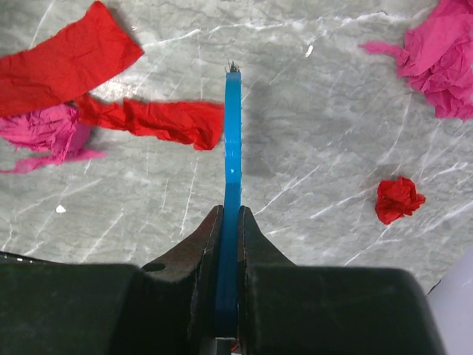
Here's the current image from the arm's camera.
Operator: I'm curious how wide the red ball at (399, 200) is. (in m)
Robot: 0.039
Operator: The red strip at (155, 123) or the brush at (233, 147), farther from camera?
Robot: red strip
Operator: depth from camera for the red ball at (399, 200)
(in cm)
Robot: 26.8
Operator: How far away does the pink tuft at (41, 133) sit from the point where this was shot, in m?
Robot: 0.223
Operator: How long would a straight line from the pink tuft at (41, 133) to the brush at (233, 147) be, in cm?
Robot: 17.3
